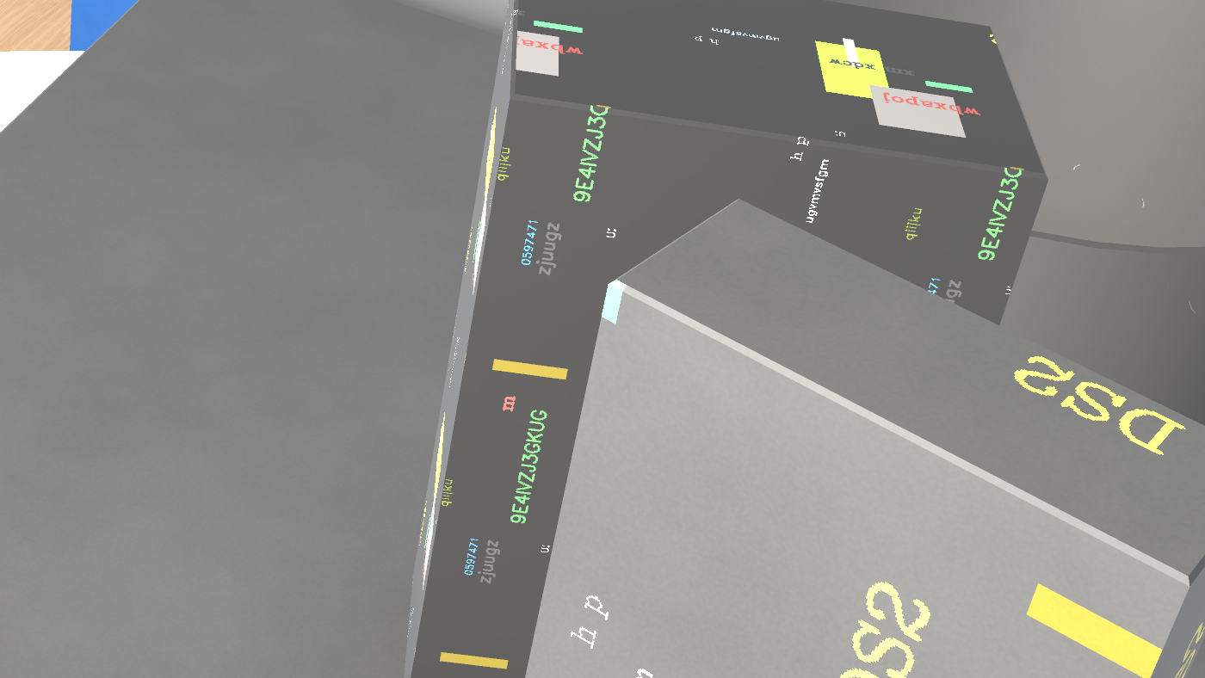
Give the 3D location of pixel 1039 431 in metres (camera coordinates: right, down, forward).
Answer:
(0.062, 0.013, 0.304)

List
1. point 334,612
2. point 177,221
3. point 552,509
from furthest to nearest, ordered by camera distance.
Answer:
1. point 177,221
2. point 334,612
3. point 552,509

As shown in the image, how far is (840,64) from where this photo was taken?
0.430m

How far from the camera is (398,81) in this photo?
762 mm

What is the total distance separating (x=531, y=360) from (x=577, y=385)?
0.036ft

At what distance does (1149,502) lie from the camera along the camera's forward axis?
0.295 meters

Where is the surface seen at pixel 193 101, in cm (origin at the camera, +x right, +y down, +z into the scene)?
(-13.8, -8.0, 72.4)

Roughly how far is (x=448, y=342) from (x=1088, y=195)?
221 mm

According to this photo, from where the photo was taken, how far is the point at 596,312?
42.2 centimetres

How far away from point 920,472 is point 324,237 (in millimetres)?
396

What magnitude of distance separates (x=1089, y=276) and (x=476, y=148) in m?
0.275

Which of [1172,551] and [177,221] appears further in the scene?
[177,221]

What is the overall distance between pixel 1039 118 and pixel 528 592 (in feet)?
1.028

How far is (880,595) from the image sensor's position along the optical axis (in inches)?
12.27

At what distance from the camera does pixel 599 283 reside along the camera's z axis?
41.8cm

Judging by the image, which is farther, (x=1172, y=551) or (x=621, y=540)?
(x=621, y=540)

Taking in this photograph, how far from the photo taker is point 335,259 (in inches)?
25.97

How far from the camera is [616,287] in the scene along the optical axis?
31.7 cm

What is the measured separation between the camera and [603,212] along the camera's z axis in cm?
40.9

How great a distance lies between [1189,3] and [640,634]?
1.281 feet

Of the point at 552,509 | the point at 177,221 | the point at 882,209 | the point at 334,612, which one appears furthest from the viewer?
the point at 177,221

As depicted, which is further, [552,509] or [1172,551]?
[552,509]

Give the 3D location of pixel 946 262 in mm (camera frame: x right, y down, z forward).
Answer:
(67, -15, 416)
